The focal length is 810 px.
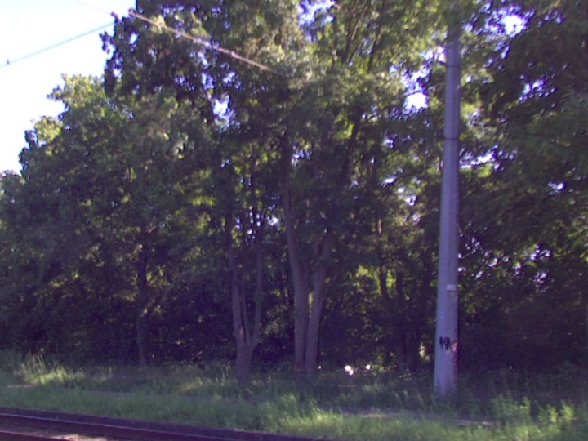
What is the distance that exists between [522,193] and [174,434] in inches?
373

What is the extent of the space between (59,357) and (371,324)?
1626 centimetres

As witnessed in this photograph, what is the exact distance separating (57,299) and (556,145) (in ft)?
88.9

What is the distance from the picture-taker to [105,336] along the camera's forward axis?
3573 centimetres

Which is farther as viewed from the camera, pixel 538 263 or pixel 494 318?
pixel 494 318

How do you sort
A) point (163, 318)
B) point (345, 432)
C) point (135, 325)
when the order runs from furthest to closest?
point (163, 318)
point (135, 325)
point (345, 432)

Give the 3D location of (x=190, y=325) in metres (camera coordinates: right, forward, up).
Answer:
(-4.34, 33.58, -4.26)

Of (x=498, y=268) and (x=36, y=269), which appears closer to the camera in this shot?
(x=498, y=268)

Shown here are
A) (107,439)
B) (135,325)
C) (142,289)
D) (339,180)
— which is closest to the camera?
(107,439)

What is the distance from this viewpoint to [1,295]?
4267cm

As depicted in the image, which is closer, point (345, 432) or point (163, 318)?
point (345, 432)

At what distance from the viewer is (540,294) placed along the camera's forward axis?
92.7ft

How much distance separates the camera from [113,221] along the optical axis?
110 ft

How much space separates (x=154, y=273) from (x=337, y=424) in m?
25.5

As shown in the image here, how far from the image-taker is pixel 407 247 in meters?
28.5

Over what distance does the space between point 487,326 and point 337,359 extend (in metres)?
5.21

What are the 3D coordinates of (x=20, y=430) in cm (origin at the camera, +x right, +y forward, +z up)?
(-465, 1320, -345)

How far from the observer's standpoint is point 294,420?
1148cm

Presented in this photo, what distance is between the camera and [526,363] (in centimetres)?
2408

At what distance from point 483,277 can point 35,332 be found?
82.1 feet

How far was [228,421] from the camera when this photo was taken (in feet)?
39.1

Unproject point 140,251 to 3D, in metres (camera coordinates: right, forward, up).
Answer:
(-5.46, 28.67, -1.04)

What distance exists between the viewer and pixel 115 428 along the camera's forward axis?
42.3ft
